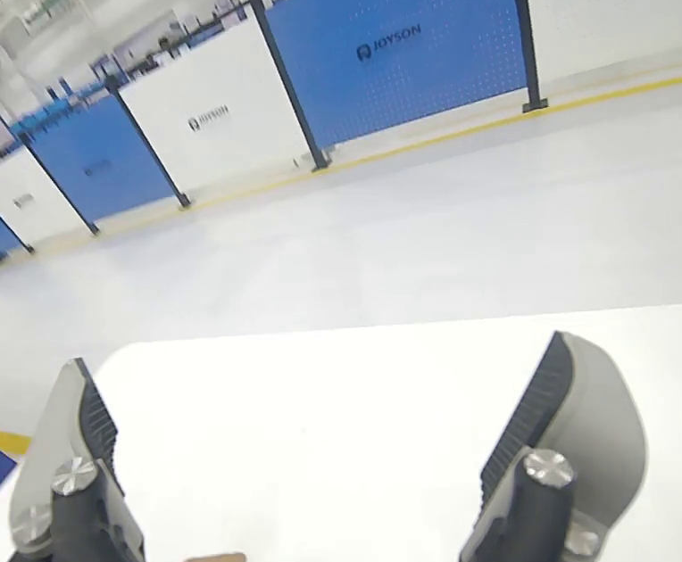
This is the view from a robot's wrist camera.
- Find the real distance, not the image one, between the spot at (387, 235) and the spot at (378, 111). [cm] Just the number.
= 131
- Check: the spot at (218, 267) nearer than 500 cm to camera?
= Yes.
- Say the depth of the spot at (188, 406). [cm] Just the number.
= 62
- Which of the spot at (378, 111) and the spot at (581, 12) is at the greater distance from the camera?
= spot at (378, 111)
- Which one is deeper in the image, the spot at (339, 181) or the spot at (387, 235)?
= spot at (339, 181)
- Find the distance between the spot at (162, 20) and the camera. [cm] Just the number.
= 402
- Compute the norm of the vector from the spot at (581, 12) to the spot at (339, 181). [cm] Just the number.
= 157
